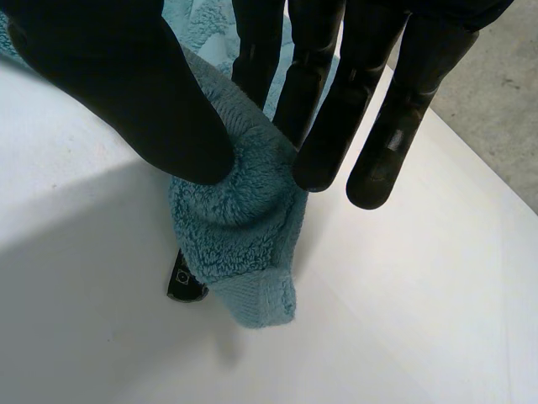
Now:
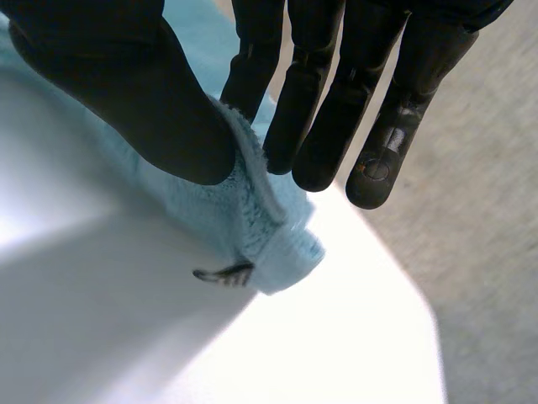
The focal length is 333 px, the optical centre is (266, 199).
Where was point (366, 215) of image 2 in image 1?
[456, 127]
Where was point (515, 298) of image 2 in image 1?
out of view
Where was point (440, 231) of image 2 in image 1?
out of view
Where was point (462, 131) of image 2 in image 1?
out of view
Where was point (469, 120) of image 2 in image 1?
out of view
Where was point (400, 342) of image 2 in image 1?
[511, 250]
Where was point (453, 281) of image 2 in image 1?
out of view
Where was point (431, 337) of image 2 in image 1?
out of view
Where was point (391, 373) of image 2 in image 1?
[505, 275]
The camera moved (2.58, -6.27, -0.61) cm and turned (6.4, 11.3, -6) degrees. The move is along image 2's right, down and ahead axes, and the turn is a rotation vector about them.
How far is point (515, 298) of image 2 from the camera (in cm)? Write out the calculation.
In image 1: out of view, so can't triangulate
Depth by eye ≈ 59.5 cm
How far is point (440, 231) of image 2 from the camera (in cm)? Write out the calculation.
In image 1: out of view, so can't triangulate
Depth by eye ≈ 61.6 cm
